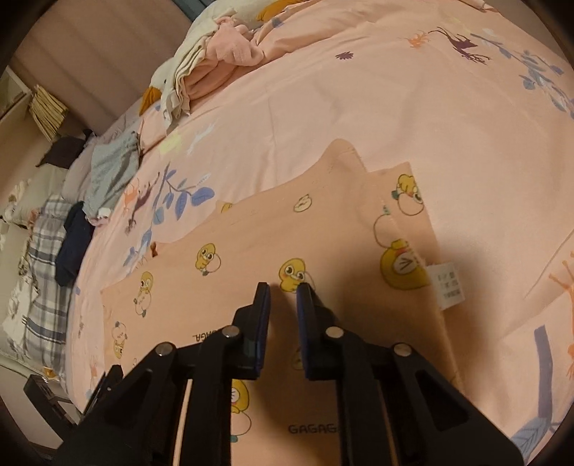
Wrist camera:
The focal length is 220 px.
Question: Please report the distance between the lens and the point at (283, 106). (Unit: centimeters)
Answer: Roughly 23.4 cm.

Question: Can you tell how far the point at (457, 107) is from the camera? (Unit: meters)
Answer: Roughly 0.121 m.

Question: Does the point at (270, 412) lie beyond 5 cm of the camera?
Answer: Yes.

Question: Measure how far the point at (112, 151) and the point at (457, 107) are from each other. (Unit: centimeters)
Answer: Roughly 76.4 cm.

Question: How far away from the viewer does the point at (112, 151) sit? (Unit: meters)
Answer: Roughly 0.468 m.

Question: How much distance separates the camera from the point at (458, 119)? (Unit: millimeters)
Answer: Roughly 117 mm.

